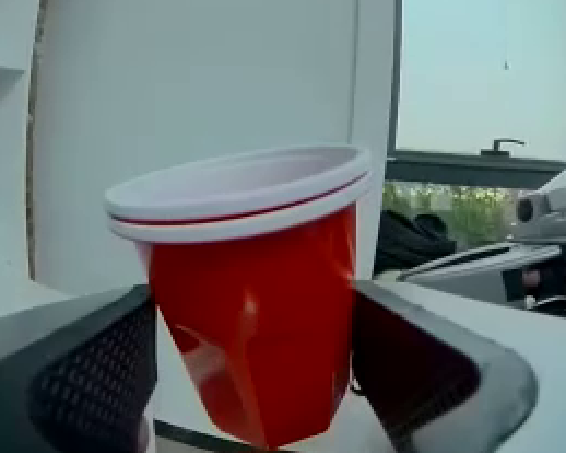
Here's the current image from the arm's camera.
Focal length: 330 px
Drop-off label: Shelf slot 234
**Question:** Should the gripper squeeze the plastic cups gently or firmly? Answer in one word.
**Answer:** Gently

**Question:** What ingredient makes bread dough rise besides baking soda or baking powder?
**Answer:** Yeast

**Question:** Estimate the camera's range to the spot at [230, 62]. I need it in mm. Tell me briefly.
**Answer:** Looks like 818 mm.

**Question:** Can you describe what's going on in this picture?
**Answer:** A gripper with two dark jaws is holding stacked red plastic cups with white rims in front of a pale wall. On the right there is a window with greenery outside, and some dark and grey items sit near it.

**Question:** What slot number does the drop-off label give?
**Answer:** Slot 234

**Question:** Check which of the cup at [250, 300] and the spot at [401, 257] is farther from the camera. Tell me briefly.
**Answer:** The spot at [401, 257].

